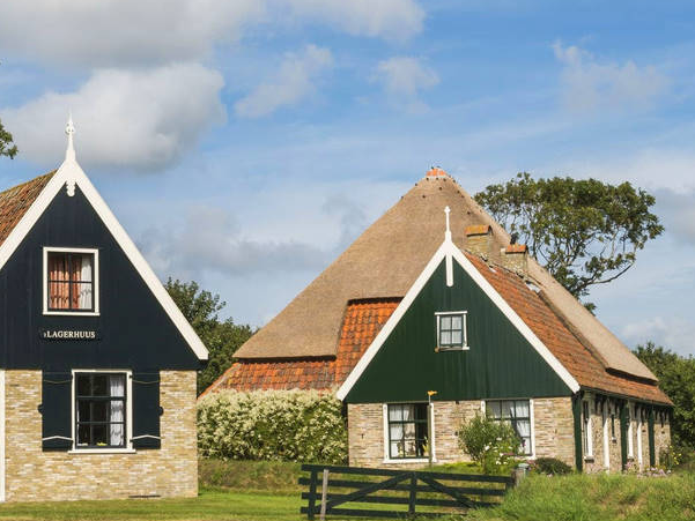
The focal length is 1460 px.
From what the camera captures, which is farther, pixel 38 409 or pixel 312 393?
pixel 312 393

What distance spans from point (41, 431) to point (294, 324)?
16.3m

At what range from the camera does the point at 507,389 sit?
37.0 m

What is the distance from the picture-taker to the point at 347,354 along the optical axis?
42162mm

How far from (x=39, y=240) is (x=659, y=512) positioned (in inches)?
531

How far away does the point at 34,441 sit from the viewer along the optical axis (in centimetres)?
2810

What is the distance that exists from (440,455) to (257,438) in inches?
196

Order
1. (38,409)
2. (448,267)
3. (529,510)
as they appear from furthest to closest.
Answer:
(448,267)
(38,409)
(529,510)

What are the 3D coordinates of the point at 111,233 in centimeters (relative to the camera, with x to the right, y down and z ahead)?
(-484, -54, 2962)

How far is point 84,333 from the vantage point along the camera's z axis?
94.8 feet

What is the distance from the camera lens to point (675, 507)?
69.6 feet

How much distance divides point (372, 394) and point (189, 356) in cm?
885

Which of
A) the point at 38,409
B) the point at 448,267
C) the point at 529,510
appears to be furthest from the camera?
the point at 448,267

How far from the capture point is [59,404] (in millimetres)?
28501

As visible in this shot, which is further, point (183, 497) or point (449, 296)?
point (449, 296)

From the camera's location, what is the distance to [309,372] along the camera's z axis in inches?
1646

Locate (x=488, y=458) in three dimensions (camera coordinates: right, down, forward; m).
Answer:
(2.89, 4.07, 30.40)

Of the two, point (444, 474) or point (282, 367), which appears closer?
point (444, 474)

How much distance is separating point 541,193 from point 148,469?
142 feet

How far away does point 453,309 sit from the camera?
37.7 metres

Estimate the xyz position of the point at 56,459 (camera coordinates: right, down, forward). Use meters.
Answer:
(-5.71, 3.90, 28.28)

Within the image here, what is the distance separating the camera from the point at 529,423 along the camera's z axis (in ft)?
121

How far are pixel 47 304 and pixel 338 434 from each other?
38.4ft
